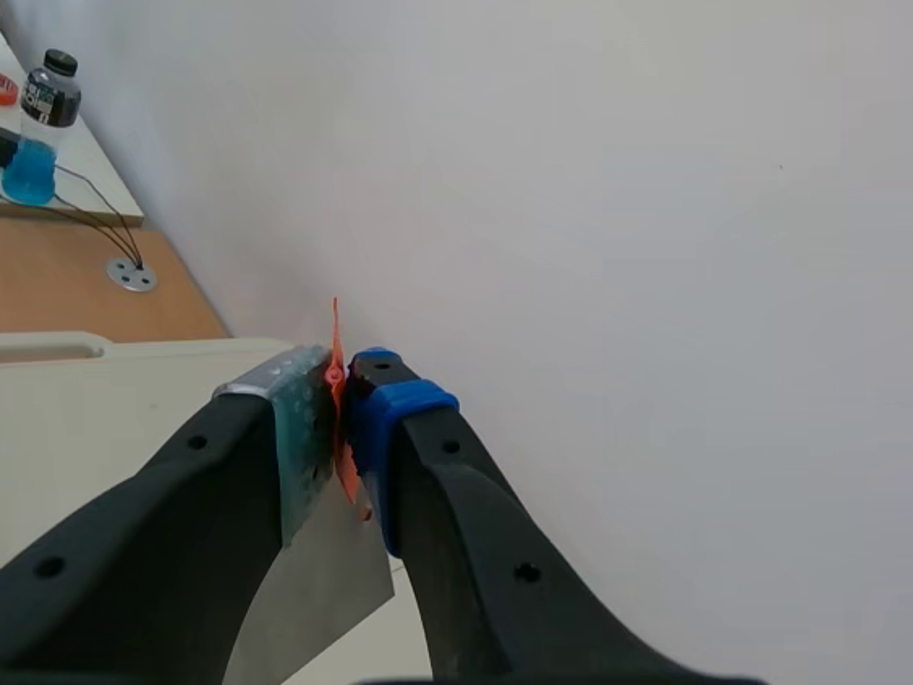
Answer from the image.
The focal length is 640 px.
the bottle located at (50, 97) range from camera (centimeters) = 83.3
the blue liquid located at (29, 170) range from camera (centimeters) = 90.6
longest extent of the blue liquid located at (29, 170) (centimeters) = 9.0
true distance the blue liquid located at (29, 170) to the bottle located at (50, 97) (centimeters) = 12.7
